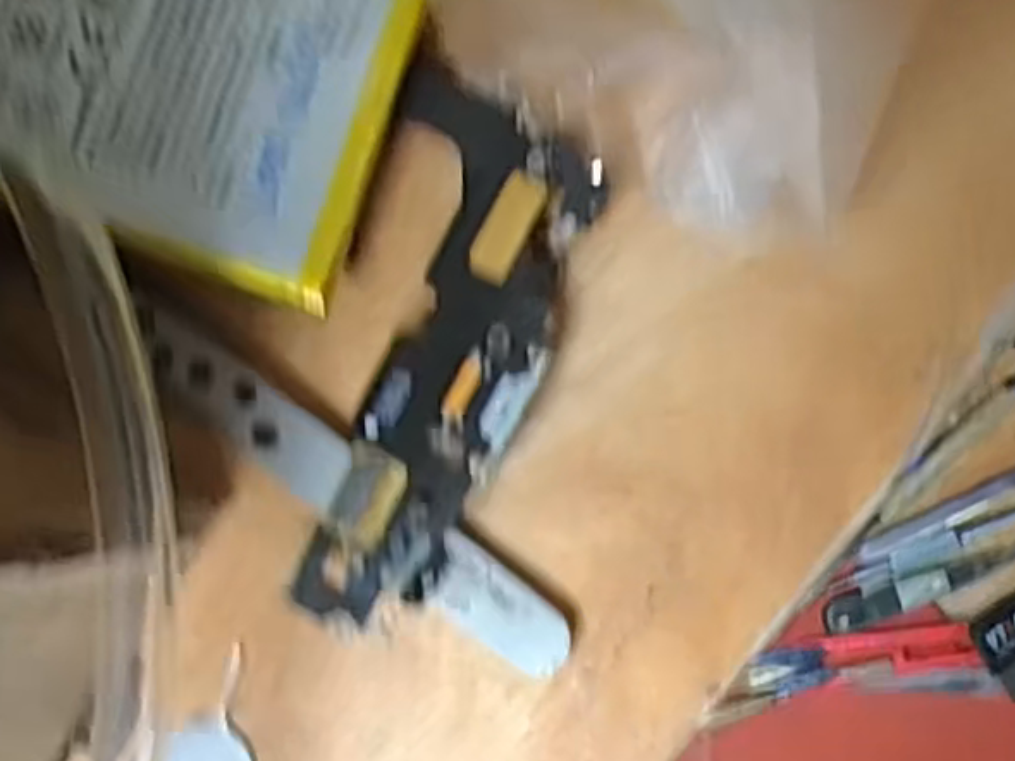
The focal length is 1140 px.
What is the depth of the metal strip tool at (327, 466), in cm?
15.0
